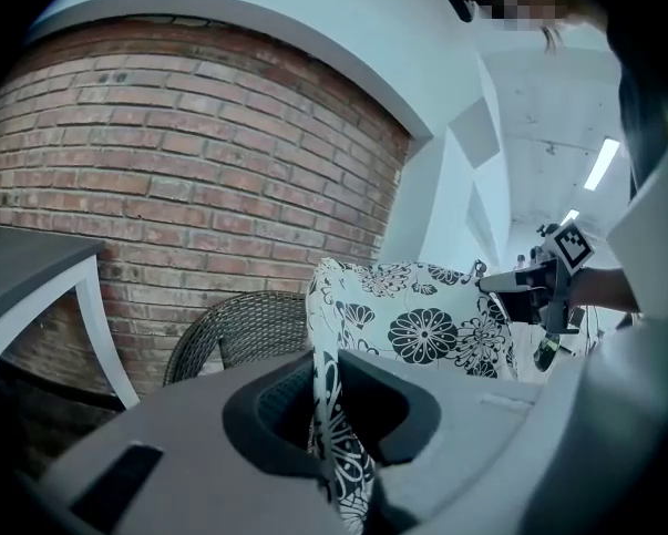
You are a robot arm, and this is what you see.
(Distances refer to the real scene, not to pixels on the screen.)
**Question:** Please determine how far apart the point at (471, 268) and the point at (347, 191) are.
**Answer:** Roughly 2308 mm in a straight line.

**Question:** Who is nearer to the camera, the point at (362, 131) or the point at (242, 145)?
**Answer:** Closer: the point at (242, 145)

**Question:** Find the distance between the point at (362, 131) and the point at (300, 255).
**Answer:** I'd say 530 mm.

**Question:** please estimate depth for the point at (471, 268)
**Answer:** Roughly 1937 mm from the viewpoint.

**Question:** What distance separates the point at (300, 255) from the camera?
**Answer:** I'd estimate 561 mm.

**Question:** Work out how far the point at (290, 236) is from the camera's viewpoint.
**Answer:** 523 mm from the camera.

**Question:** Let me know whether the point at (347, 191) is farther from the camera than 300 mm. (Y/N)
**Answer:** Y

